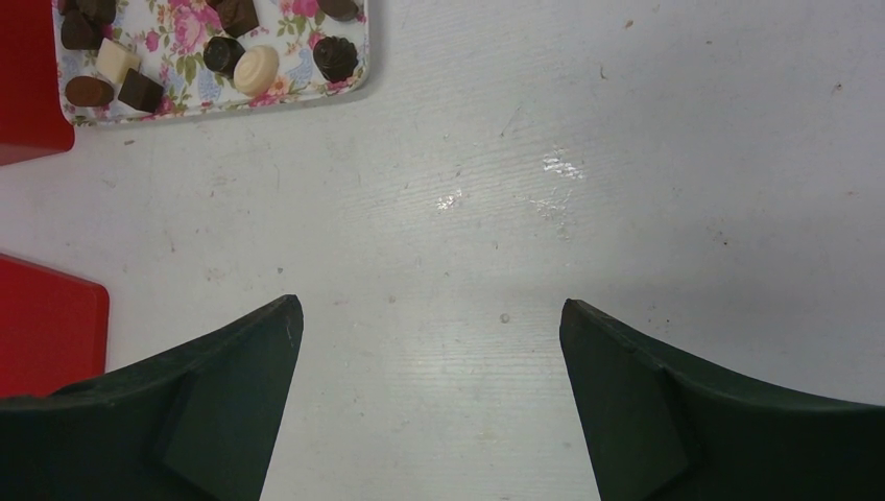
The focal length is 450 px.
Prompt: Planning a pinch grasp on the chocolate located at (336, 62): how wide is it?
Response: 2.8 cm.

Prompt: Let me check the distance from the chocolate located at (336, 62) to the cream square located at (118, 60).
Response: 19.5 cm.

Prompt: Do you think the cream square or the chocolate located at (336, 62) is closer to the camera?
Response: The chocolate.

